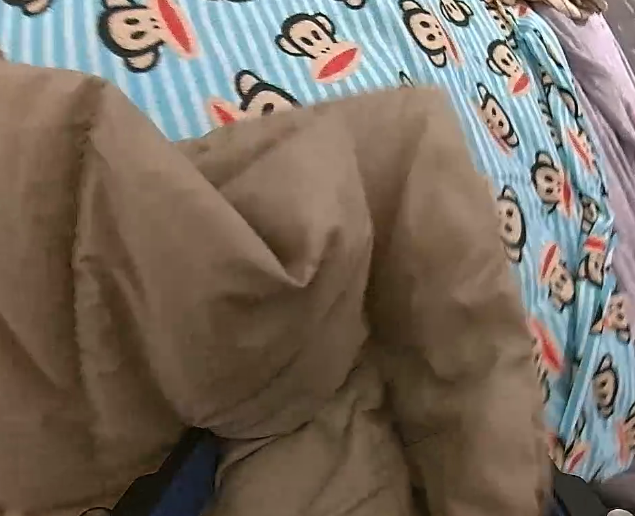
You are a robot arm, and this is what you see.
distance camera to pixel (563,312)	411 mm
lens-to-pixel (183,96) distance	253 mm
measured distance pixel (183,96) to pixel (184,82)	12 mm
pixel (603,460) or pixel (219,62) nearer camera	pixel (219,62)
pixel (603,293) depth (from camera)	407 mm
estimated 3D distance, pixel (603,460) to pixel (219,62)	566 mm
